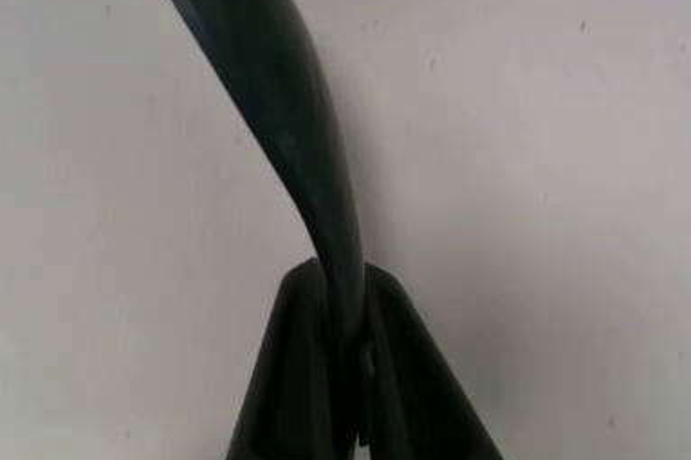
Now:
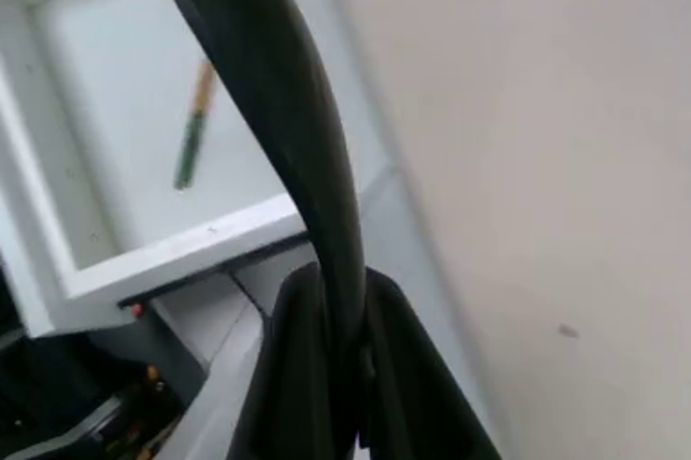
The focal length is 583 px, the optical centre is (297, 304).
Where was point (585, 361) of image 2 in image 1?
out of view
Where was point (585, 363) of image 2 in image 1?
out of view
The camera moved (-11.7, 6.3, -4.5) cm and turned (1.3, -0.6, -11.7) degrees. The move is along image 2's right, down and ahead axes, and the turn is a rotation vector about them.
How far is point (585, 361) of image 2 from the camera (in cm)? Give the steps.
In image 1: out of view, so can't triangulate
Depth ~ 16.8 cm
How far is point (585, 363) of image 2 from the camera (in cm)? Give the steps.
In image 1: out of view, so can't triangulate
Depth ~ 16.8 cm
